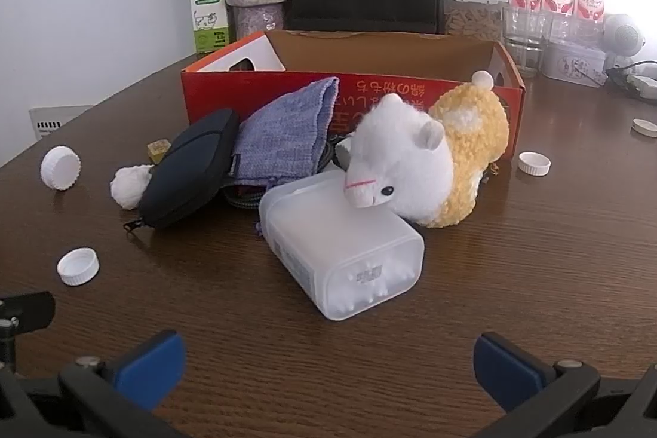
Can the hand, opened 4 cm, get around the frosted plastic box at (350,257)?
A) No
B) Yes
A)

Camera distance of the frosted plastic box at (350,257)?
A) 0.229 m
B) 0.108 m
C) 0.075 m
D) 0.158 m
A)

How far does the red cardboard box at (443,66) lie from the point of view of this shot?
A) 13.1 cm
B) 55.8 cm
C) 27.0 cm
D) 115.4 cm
B)

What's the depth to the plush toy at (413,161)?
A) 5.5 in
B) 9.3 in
B)

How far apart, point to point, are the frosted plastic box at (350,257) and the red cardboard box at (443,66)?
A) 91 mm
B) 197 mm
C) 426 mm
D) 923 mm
C)

